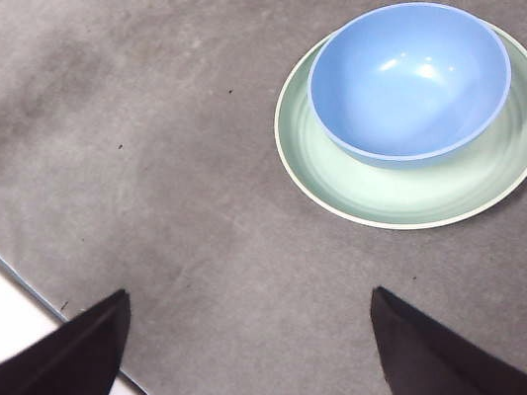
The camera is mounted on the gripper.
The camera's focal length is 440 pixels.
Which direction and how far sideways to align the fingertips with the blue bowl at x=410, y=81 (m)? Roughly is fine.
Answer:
Estimate: 0.14 m right.
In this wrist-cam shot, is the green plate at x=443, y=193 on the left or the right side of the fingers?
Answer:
Hmm, right.
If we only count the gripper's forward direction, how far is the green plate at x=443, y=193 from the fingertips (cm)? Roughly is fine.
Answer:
21 cm or so.
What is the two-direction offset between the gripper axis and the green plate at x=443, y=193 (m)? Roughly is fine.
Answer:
Go 0.14 m right and 0.05 m down.
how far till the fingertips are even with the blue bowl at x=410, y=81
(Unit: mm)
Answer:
288 mm forward.
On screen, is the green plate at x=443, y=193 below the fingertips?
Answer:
No.
